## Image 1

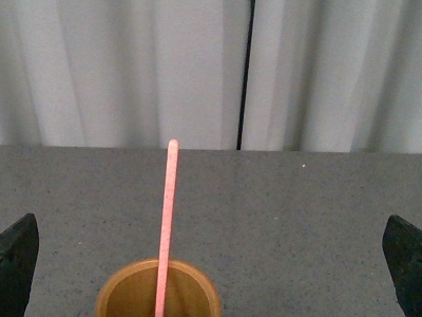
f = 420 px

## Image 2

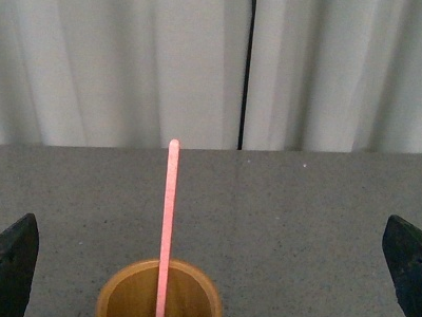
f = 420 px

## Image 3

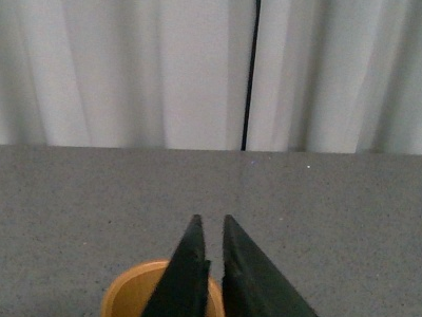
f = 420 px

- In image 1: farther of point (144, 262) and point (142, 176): point (142, 176)
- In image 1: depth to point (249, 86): 62.1 centimetres
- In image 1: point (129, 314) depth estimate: 30.0 centimetres
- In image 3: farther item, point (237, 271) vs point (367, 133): point (367, 133)
